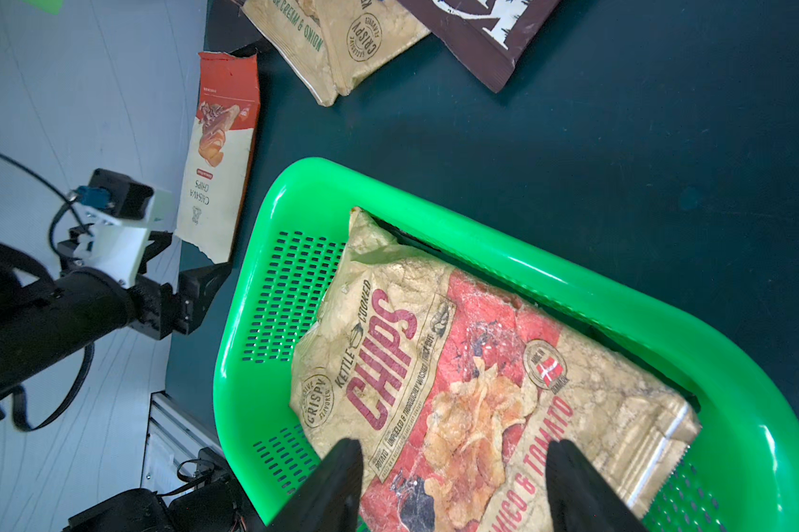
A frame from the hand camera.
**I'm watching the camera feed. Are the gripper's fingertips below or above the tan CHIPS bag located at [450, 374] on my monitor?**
below

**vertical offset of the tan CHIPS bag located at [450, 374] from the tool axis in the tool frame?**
down: 3.0 in

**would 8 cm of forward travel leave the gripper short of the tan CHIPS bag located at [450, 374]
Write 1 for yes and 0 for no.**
1

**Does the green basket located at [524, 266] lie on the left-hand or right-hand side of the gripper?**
right

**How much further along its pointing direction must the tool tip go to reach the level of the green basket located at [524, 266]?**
3.4 in

